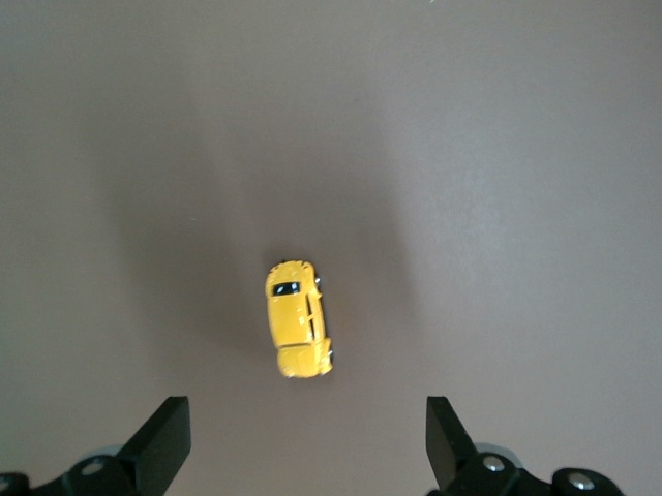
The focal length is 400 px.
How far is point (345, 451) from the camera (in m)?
0.377
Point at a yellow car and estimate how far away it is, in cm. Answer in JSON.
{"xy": [302, 343], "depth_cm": 33.7}
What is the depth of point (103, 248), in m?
0.399
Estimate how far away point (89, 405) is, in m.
0.424
